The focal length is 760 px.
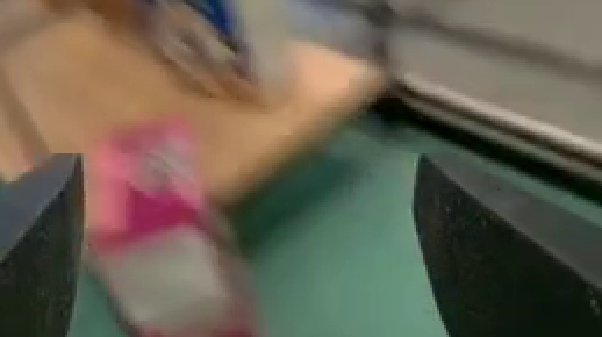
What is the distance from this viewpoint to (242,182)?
0.369 m

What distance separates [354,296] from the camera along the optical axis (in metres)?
0.344

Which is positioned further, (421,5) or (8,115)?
(421,5)

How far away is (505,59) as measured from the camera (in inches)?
71.06

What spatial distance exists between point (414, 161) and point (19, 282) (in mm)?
329

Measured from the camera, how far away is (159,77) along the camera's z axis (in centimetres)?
41.7

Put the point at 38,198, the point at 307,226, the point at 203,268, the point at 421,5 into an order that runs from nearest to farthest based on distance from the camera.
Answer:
the point at 38,198 < the point at 203,268 < the point at 307,226 < the point at 421,5

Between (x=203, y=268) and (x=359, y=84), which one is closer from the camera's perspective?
(x=203, y=268)

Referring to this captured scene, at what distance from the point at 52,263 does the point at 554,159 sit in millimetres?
324

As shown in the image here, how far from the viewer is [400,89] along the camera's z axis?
0.435 meters

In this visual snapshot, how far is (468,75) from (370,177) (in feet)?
4.781

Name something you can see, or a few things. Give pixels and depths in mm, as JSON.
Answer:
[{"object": "pink box", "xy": [182, 268], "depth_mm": 270}]

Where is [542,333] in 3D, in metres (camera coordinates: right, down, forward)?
(0.024, 0.016, 0.082)

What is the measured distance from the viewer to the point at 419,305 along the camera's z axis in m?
0.335

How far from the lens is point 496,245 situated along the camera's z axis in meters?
0.089

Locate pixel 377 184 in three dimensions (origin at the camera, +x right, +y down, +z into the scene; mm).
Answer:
(36, 7, 388)

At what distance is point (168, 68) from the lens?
0.422m

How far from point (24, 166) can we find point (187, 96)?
0.092m
